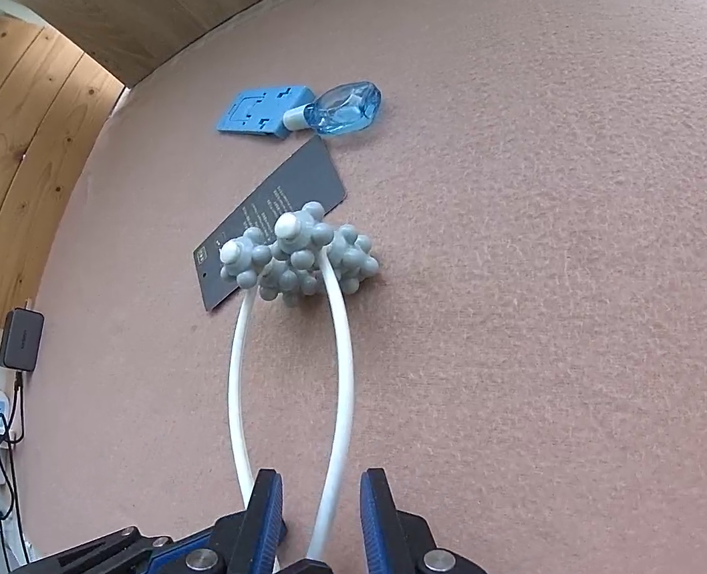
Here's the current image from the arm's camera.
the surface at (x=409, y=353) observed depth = 14.3 cm.
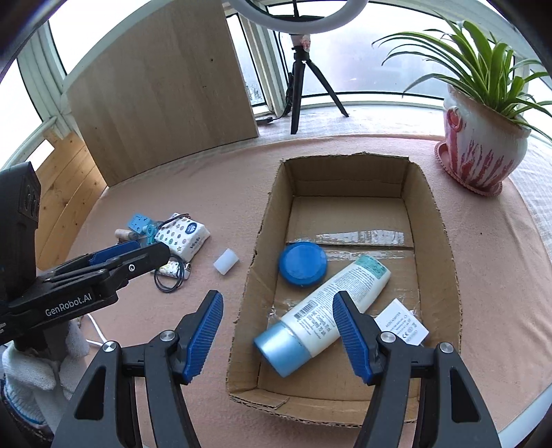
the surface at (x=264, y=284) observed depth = 19.8 cm.
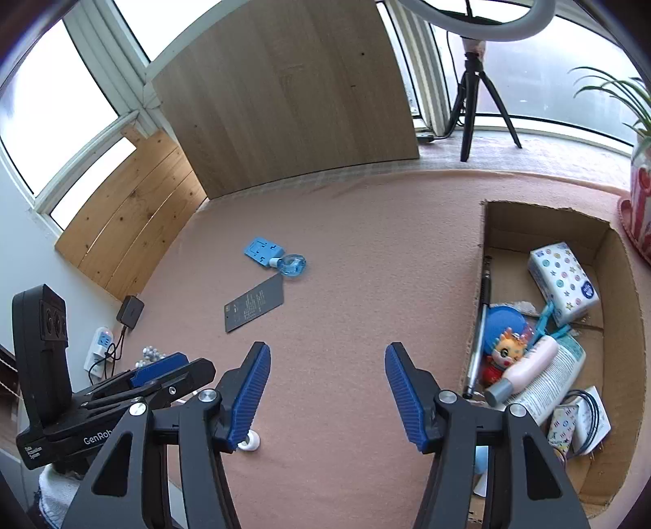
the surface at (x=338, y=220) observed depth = 35.7 cm.
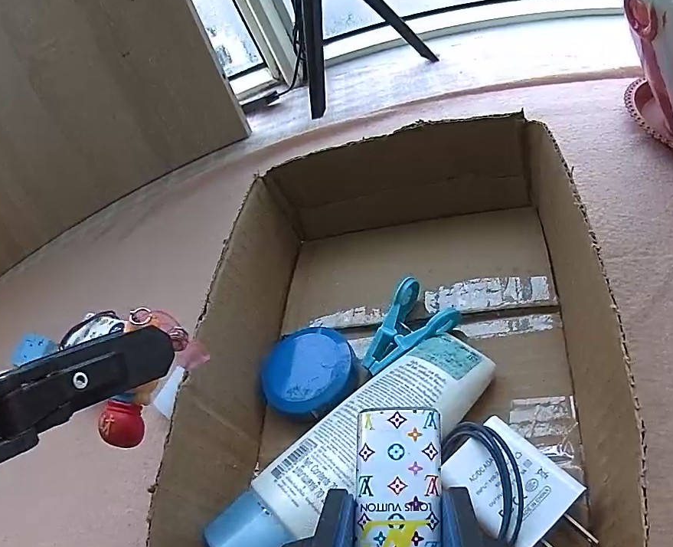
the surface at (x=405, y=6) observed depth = 53.4 cm.
